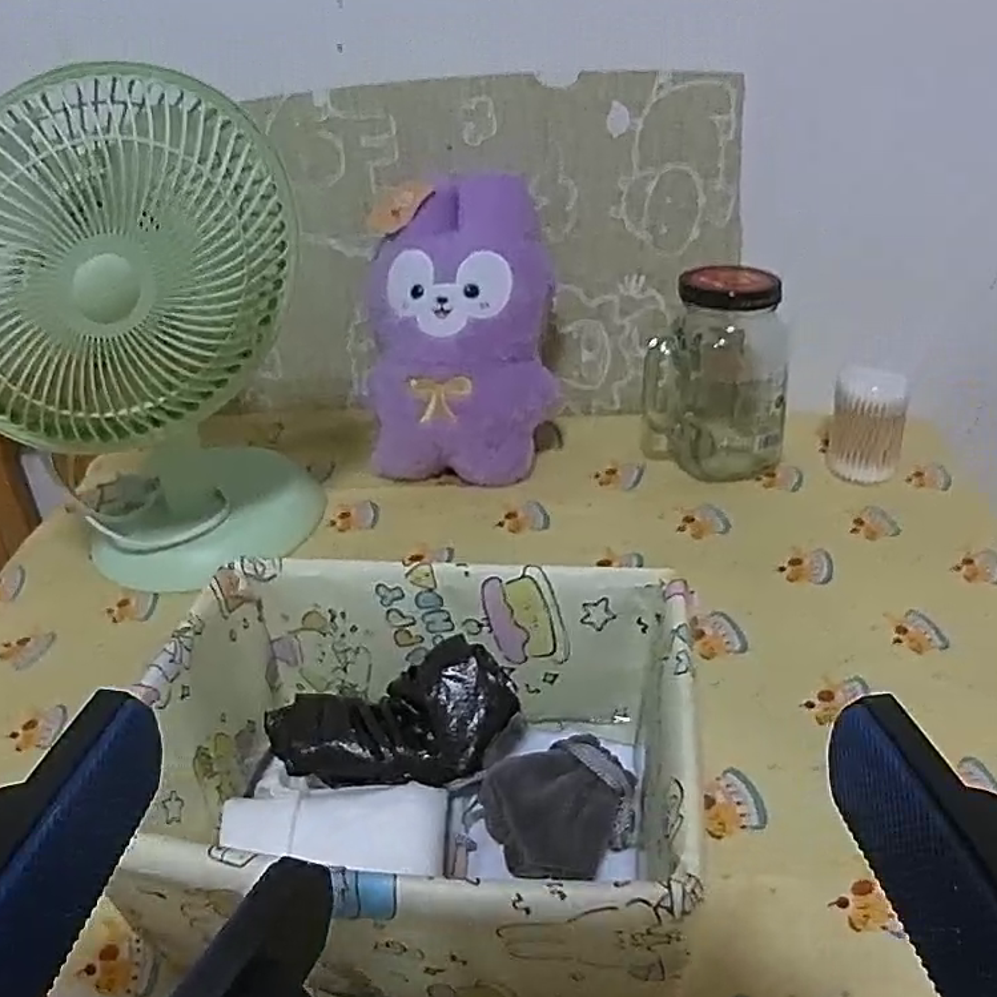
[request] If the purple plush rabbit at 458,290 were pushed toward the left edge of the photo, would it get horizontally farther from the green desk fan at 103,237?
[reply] no
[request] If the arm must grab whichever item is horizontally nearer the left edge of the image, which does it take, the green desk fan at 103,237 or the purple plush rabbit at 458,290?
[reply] the green desk fan
